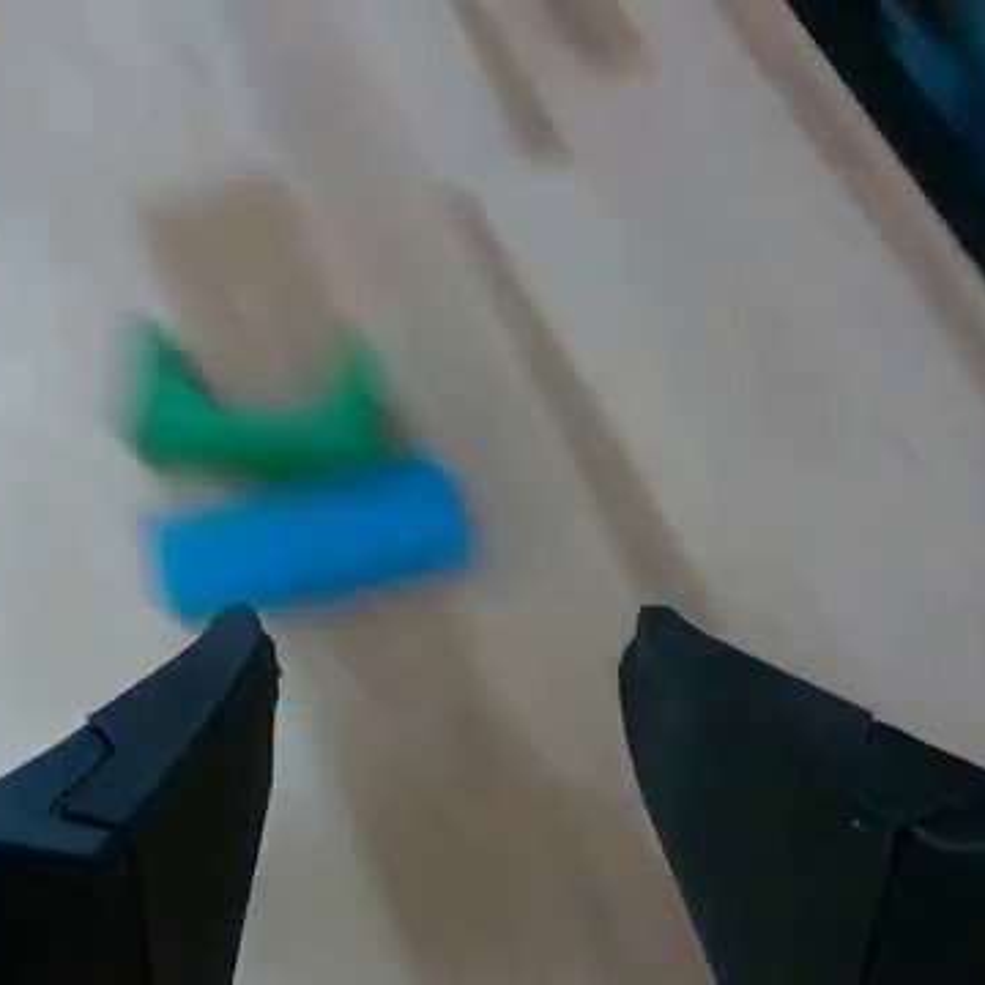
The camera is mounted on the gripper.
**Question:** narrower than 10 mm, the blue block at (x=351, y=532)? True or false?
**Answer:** False

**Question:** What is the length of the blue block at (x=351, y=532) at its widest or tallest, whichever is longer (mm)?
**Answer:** 76

